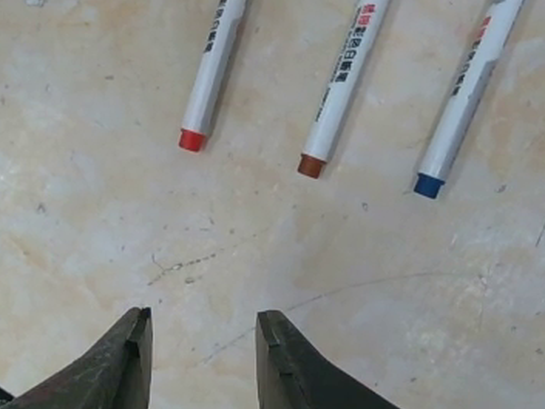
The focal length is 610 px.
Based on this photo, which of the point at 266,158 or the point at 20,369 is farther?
the point at 20,369

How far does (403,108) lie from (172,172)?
95 millimetres

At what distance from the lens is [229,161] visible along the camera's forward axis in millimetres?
248

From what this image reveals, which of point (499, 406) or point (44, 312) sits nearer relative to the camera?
point (499, 406)

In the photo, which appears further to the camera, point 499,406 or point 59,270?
point 59,270

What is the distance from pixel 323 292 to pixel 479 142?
0.082 meters

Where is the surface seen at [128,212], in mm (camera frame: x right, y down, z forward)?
(-61, 3, 255)

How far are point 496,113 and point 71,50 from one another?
0.564 feet

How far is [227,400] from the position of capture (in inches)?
9.99

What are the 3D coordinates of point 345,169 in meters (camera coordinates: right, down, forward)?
(0.028, -0.014, 0.242)

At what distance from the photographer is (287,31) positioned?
0.241 metres

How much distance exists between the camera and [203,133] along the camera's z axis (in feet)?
0.789

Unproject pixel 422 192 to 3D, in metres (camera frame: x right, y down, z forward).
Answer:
(0.055, -0.004, 0.230)

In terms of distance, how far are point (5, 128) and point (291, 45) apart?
5.09 inches

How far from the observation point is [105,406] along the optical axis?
85 millimetres

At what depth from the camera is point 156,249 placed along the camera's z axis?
0.254 meters

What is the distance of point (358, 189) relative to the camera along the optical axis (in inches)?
9.51

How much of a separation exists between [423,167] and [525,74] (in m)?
0.050

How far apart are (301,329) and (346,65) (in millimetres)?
105

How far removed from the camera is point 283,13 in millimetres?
241

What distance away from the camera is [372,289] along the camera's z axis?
243 mm
